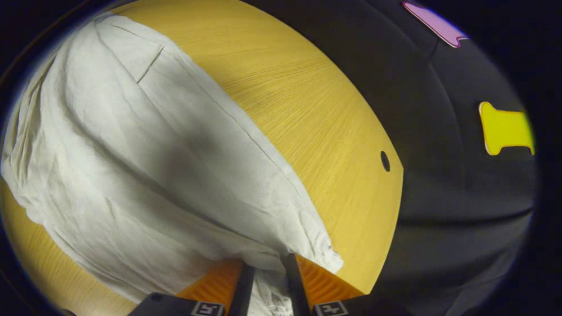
[request] Give me the depth of pixel (236, 300).
[reply] About 61 mm.
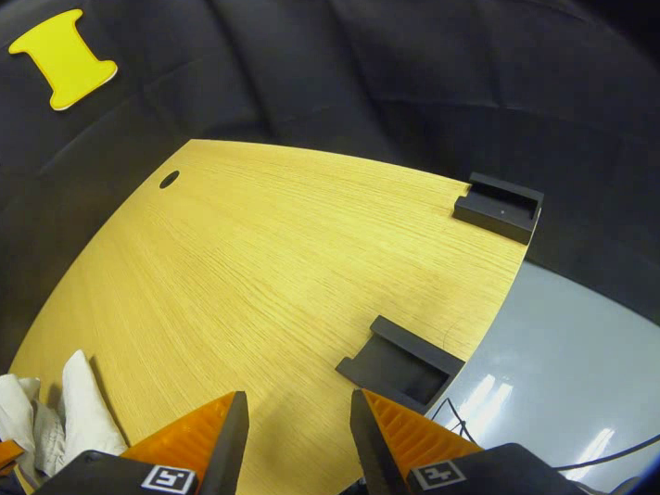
[request] Give me the depth of pixel (385, 389).
[reply] About 175 mm.
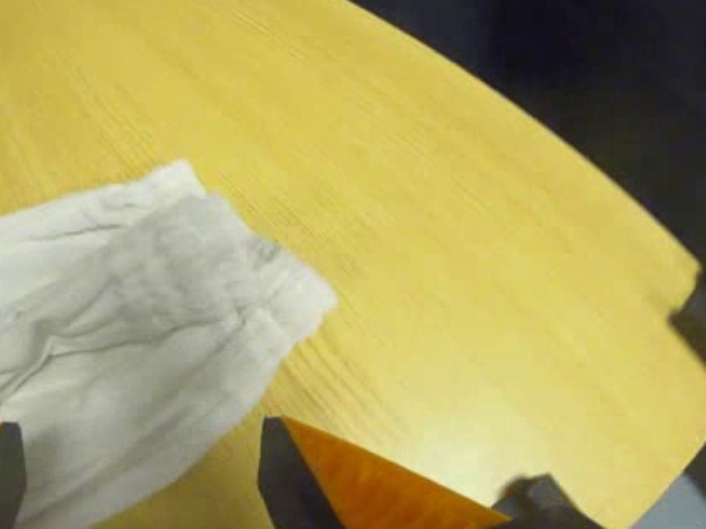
[request] Give me the depth of pixel (257, 414).
[reply] About 227 mm.
